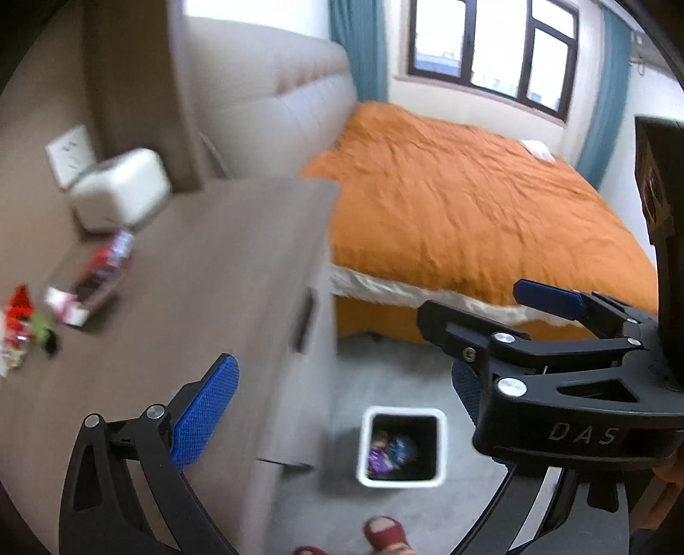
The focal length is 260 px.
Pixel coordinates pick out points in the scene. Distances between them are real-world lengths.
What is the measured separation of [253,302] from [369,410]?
0.52m

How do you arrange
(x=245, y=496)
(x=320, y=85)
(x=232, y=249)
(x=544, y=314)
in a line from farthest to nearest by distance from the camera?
(x=320, y=85), (x=544, y=314), (x=232, y=249), (x=245, y=496)

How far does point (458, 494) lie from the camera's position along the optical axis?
630mm

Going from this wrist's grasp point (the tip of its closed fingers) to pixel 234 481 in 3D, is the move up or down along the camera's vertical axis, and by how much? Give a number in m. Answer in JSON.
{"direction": "down", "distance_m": 0.080}

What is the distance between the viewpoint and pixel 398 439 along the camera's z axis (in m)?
0.72

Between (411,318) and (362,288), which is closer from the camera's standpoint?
(362,288)

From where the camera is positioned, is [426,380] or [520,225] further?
[426,380]

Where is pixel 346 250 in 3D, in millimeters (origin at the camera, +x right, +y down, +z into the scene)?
(10, -91, 671)

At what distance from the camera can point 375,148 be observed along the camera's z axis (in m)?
1.11

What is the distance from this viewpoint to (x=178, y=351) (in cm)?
16.8

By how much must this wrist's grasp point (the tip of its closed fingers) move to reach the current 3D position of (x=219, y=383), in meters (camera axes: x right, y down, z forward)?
(-0.050, 0.005, -0.037)

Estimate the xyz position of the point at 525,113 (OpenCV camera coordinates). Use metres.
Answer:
(1.650, -1.554, 1.536)

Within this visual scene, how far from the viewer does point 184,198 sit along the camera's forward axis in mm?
324

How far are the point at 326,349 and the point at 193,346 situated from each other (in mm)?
363

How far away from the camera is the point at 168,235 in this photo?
265 mm

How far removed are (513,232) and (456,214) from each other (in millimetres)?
212

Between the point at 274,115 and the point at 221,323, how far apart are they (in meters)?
0.60

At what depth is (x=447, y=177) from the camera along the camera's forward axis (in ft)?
3.08

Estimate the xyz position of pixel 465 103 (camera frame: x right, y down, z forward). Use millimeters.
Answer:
(1055, -1565, 1659)

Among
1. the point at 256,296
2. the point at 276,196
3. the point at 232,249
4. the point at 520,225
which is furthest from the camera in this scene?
the point at 520,225

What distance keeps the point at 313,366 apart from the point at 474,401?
33.6 centimetres

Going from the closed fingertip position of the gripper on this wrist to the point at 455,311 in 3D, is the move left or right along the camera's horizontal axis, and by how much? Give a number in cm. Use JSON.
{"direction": "right", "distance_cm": 4.5}

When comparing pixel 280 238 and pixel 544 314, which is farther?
pixel 544 314

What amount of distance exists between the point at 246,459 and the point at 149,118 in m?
0.42

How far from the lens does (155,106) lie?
227 mm

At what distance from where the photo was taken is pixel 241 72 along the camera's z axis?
404mm

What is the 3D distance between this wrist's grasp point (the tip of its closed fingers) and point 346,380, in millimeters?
893
